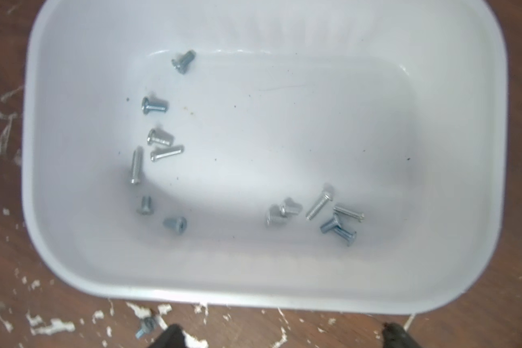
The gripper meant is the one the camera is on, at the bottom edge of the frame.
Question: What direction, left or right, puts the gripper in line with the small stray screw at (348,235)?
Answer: right

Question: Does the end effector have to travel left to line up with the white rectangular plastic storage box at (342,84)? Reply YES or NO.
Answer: NO

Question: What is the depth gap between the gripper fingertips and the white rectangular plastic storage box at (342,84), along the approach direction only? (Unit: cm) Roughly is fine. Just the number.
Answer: 14

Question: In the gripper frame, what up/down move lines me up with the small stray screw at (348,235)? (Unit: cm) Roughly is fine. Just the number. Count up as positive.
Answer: -3

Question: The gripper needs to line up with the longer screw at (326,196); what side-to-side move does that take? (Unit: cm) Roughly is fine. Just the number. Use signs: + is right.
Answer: +3

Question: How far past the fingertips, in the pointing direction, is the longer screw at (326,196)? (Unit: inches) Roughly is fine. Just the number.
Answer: 4

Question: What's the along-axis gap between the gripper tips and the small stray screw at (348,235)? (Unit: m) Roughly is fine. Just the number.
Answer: 0.10

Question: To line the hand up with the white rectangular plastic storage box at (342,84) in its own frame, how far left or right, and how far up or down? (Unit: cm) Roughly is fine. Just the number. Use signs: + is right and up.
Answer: [+4, +6]

